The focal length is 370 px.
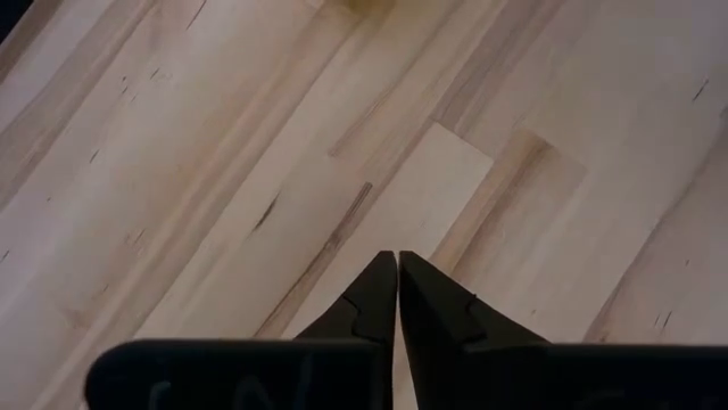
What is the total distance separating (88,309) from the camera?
21.4 cm

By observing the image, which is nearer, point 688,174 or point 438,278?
point 438,278

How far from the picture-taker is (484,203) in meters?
0.211

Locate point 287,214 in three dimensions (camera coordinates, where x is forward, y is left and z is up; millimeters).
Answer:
(216, 47, -3)

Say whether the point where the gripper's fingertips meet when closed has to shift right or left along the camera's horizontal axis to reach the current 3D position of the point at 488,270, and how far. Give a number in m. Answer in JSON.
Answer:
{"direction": "right", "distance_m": 0.059}

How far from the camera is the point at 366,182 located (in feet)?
0.706

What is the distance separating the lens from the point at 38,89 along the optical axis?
22.7cm

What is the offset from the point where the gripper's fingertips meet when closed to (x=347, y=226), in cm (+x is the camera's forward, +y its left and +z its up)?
(10.4, 2.1, 0.9)

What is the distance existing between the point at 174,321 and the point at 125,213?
7.1 cm

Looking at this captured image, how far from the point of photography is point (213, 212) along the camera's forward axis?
217mm

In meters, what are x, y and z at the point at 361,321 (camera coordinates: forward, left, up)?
(0.065, 0.001, -0.020)

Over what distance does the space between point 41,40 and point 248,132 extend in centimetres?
14.7

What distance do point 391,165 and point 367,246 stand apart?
0.161 feet

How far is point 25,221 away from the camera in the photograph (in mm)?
220

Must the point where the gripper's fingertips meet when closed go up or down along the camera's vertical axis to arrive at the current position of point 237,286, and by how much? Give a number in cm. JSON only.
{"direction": "down", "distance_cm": 2.6}

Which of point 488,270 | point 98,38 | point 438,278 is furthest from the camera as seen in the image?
point 98,38

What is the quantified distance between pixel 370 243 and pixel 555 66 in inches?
5.98

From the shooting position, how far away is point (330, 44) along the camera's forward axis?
8.82 inches

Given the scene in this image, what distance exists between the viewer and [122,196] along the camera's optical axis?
0.720ft

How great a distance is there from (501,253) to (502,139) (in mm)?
66

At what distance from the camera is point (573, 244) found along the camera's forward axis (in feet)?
0.680

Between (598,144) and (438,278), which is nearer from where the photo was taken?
(438,278)

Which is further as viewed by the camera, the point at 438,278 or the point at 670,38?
the point at 670,38

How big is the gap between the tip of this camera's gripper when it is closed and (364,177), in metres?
0.113

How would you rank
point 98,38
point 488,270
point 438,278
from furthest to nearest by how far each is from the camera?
1. point 98,38
2. point 488,270
3. point 438,278

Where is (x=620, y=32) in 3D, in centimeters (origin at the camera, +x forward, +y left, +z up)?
(21.8, -15.2, 10.5)

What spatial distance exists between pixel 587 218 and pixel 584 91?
2.94 inches
